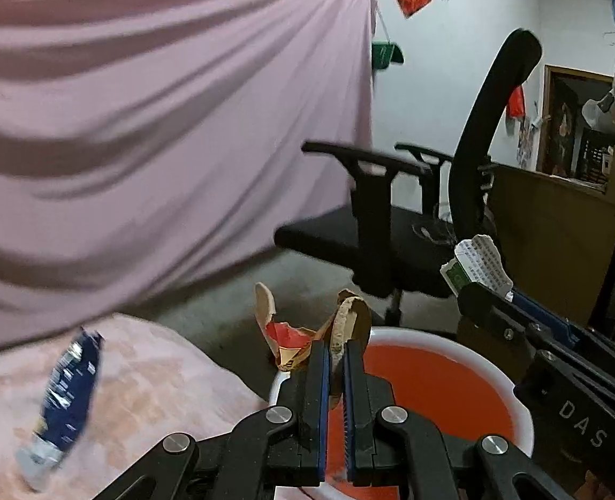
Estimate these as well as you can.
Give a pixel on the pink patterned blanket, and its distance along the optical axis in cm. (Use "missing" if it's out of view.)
(158, 376), 24.9 cm
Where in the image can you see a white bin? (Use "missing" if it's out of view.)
(501, 390)
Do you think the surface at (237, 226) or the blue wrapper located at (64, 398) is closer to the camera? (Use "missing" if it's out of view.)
the blue wrapper located at (64, 398)
